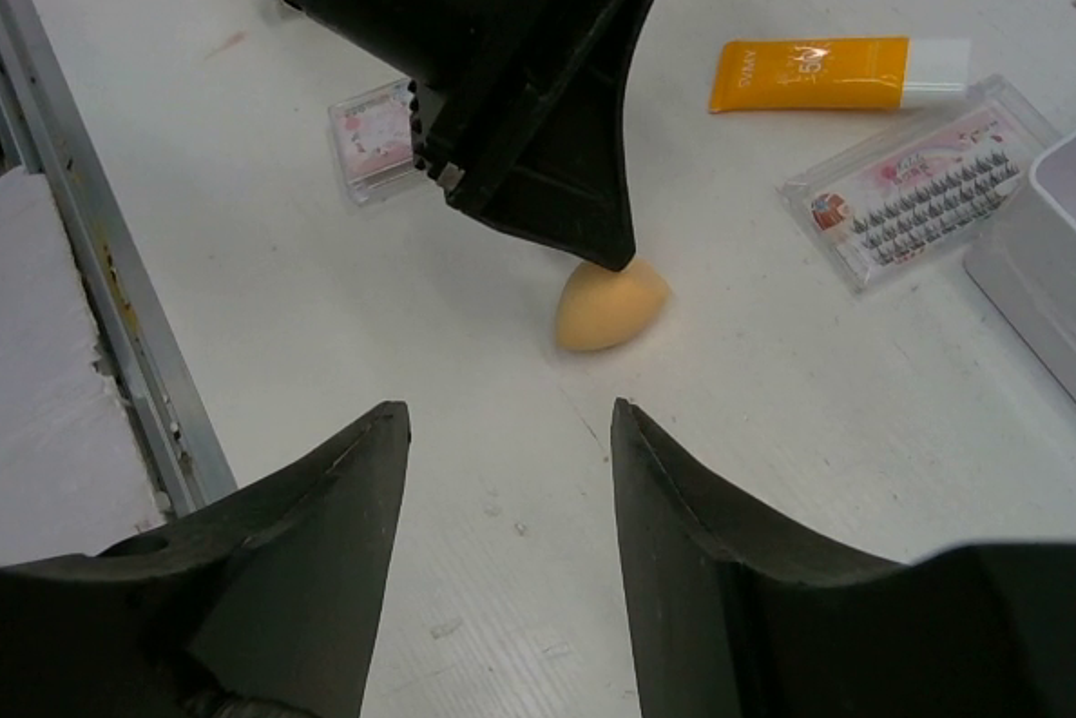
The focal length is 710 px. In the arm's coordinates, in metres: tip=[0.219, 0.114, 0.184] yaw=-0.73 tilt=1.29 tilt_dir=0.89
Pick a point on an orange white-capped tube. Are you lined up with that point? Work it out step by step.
Orange white-capped tube: at (890, 69)
Spot straight below the gripper: (584, 534)
Error right in the picture ≈ 0.150 m
Error up in the picture ≈ 0.206 m
Picture right, in the arm's axes = (cos(yaw), sin(yaw)) = (cos(-0.73), sin(-0.73)) = (0.745, -0.667)
Picture up, in the arm's axes = (-sin(yaw), cos(yaw)) = (0.667, 0.745)
Move = error right * picture right + error up * picture up = 0.150 * (0.745, -0.667) + 0.206 * (0.667, 0.745) = (0.249, 0.053) m
Target = tip + move = (0.219, 0.114) + (0.249, 0.053) = (0.468, 0.167) m
Distance to move = sqrt(0.249^2 + 0.053^2) = 0.255 m
Lined up (within 0.02 m)? 0.255 >= 0.02, so no
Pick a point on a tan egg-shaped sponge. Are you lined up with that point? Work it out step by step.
Tan egg-shaped sponge: at (607, 305)
Spot straight below the gripper: (584, 534)
Error right in the picture ≈ 0.015 m
Error up in the picture ≈ 0.091 m
Picture right, in the arm's axes = (cos(yaw), sin(yaw)) = (cos(-0.73), sin(-0.73)) = (0.745, -0.667)
Picture up, in the arm's axes = (-sin(yaw), cos(yaw)) = (0.667, 0.745)
Move = error right * picture right + error up * picture up = 0.015 * (0.745, -0.667) + 0.091 * (0.667, 0.745) = (0.072, 0.058) m
Target = tip + move = (0.219, 0.114) + (0.072, 0.058) = (0.291, 0.172) m
Distance to move = sqrt(0.072^2 + 0.058^2) = 0.092 m
Lined up (within 0.02 m)? 0.092 >= 0.02, so no
